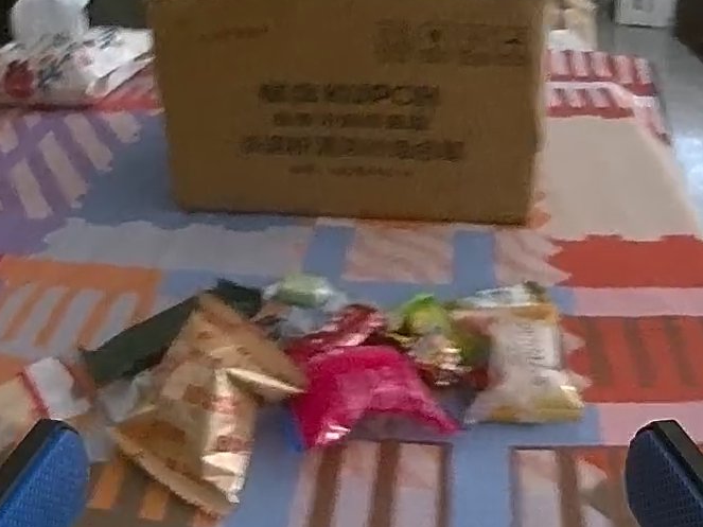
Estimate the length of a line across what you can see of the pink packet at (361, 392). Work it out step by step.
Actual span ≈ 5.6 cm
Endpoints: (290, 400), (428, 385)
Span in the image = sqrt((428 - 290)^2 + (400 - 385)^2) = 139 px
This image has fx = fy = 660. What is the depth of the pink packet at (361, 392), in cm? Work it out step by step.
Distance from the camera = focal length * actual span / span in the image = 660 * 5.6 / 139 = 26.6 cm
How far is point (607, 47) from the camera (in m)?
3.01
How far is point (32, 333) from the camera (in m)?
0.33
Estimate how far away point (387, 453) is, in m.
0.26
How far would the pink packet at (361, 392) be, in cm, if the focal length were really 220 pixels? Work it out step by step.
Distance from the camera = focal length * actual span / span in the image = 220 * 5.6 / 139 = 8.9 cm
